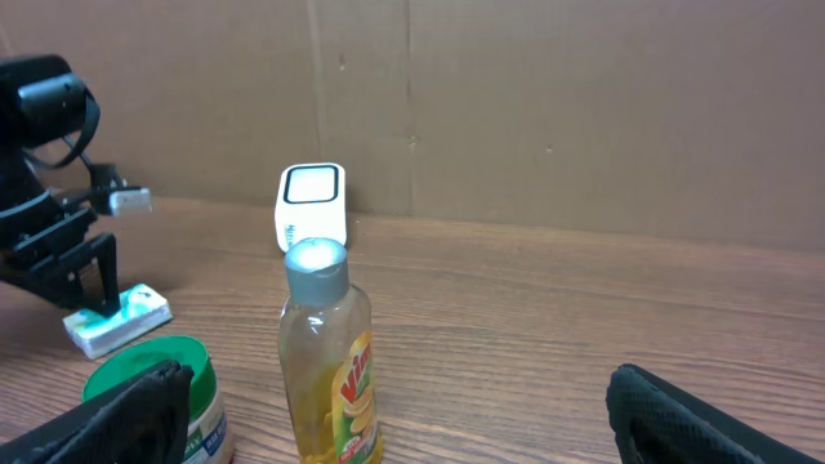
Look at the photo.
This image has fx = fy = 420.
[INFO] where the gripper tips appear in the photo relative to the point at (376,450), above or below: above
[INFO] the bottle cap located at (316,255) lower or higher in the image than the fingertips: higher
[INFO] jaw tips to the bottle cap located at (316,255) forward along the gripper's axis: 0.110 meters
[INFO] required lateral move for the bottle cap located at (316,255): left
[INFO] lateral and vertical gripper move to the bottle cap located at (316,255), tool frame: left by 0.046 meters, down by 0.026 meters
